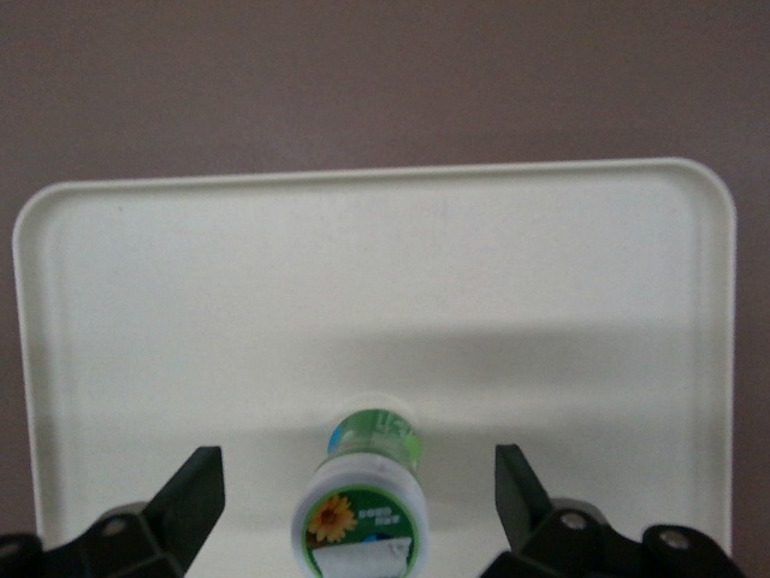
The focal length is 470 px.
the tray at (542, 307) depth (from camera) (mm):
253
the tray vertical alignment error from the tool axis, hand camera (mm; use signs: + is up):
31
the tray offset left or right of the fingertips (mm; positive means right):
92
